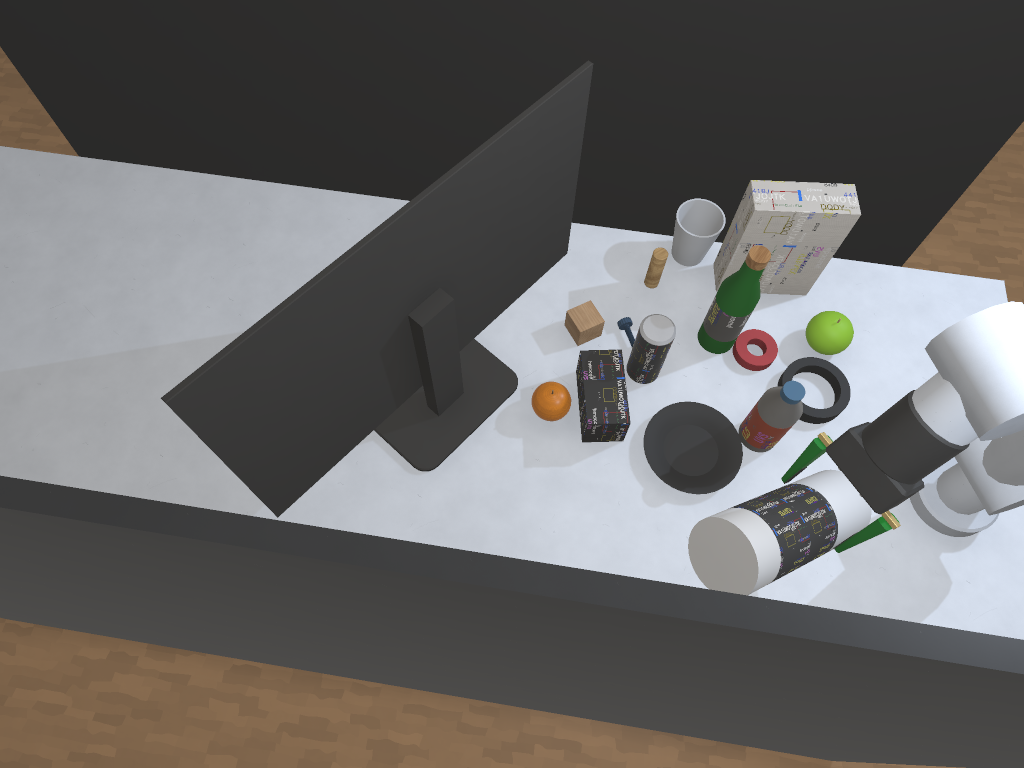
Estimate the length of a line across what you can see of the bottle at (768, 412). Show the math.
Real span ≈ 5.7 cm
Edge pixels: (757, 403), (790, 428)
Apparent span = √((790 − 757)² + (428 − 403)²) = 41 px
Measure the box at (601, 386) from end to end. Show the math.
Real span ≈ 13.7 cm
Edge pixels: (599, 350), (606, 441)
Apparent span = √((606 − 599)² + (441 − 350)²) = 91 px
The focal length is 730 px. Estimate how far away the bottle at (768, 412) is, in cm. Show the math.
Distance = focal length × real span ÷ apparent span = 730 × 5.7 ÷ 41 = 101.5 cm
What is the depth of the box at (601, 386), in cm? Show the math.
Distance = focal length × real span ÷ apparent span = 730 × 13.7 ÷ 91 = 109.9 cm
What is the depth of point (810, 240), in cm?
111.7
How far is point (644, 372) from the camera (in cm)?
113.3
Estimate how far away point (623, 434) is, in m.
1.102
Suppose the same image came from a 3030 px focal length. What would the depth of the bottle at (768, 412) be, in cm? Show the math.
Distance = focal length × real span ÷ apparent span = 3030 × 5.7 ÷ 41 = 421.2 cm
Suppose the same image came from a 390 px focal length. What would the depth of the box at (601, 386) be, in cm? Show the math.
Distance = focal length × real span ÷ apparent span = 390 × 13.7 ÷ 91 = 58.7 cm
